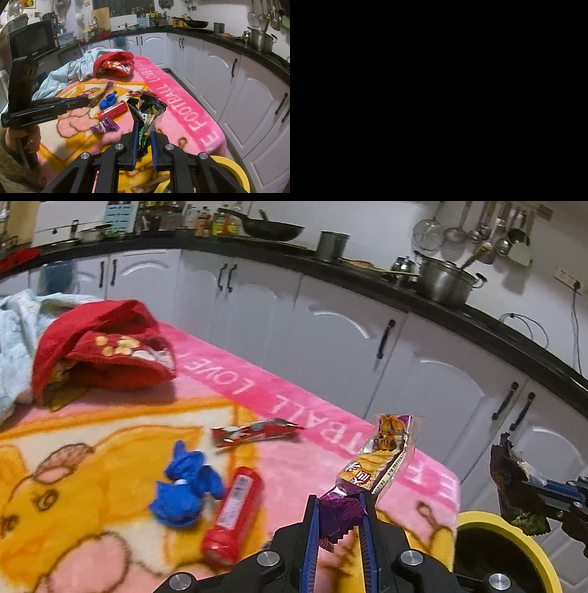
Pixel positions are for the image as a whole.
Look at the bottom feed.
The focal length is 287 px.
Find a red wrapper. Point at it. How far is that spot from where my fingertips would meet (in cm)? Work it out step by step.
Where the fingertips would meet: pixel (335, 511), depth ~ 13.1 cm
Red wrapper: pixel (253, 434), depth ~ 31.8 cm
Ahead = object depth - fingertip depth = 31.8 - 13.1 = 18.7 cm
Right of the fingertips ~ -9.5 cm
Down from the fingertips ~ -3.7 cm
Distance = sqrt(ahead**2 + right**2 + down**2) = sqrt(18.7**2 + (-9.5)**2 + (-3.7)**2) = 21.3 cm
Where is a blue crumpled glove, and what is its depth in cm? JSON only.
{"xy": [186, 485], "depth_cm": 21.2}
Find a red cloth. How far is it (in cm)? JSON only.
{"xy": [104, 351], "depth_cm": 24.6}
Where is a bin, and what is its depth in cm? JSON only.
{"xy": [503, 560], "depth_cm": 41.5}
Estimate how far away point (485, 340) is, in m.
0.653
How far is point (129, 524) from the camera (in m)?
0.188
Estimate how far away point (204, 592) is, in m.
0.068
